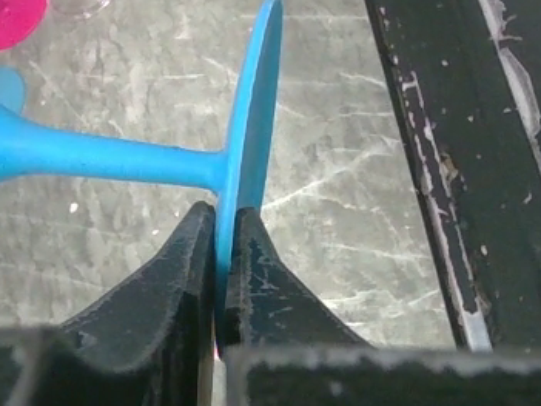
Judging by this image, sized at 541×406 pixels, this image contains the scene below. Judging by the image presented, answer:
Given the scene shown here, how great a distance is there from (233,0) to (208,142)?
0.114 meters

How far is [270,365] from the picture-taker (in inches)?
1.36

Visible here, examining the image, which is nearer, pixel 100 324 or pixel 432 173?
pixel 100 324

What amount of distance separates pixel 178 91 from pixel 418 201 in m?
0.184

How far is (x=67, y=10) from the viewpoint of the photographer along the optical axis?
524 millimetres

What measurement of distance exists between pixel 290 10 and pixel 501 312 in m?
0.240

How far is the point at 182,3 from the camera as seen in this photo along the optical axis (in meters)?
0.486

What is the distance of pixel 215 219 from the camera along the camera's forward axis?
0.448 feet

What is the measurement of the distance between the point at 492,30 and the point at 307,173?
0.461 ft

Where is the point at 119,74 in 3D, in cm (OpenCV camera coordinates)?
(-11.1, -9.4, 48.1)

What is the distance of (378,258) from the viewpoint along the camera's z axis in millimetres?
374

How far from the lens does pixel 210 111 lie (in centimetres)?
44.4

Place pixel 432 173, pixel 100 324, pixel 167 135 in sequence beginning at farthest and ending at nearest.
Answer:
pixel 167 135
pixel 432 173
pixel 100 324

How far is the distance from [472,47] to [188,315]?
351 millimetres

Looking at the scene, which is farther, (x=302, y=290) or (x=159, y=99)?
(x=159, y=99)

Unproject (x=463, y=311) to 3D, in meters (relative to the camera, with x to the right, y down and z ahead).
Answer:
(0.099, 0.055, 0.351)

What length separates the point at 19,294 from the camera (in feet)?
1.450

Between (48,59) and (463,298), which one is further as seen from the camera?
(48,59)

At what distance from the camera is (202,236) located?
0.407 ft

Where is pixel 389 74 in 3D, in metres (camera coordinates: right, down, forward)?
(0.074, -0.080, 0.411)

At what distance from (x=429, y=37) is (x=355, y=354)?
1.315ft

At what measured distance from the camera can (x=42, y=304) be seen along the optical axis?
0.433 metres

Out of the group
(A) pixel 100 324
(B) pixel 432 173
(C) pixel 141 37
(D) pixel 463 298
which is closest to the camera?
(A) pixel 100 324
